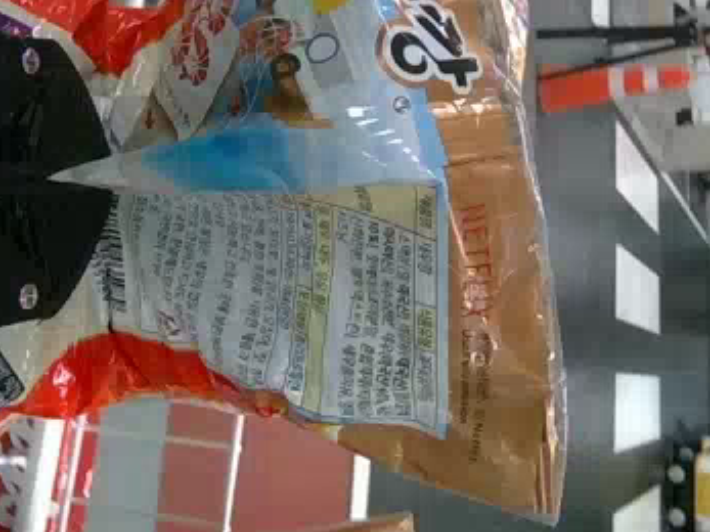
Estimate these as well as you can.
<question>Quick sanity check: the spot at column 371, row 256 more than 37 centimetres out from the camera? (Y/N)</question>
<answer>N</answer>
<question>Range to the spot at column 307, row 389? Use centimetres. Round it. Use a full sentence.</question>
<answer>In camera coordinates, the spot at column 307, row 389 has a depth of 16 centimetres.</answer>
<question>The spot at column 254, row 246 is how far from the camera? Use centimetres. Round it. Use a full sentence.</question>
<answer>Relative to the camera, the spot at column 254, row 246 sits at a depth of 16 centimetres.</answer>
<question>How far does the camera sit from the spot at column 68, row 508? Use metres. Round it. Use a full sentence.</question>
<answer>Seen from the camera, the spot at column 68, row 508 lies at a depth of 0.35 metres.</answer>
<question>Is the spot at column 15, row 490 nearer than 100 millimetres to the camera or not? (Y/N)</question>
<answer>N</answer>
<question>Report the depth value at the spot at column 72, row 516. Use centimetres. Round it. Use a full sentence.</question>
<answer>The distance from the camera to the spot at column 72, row 516 is 35 centimetres.</answer>
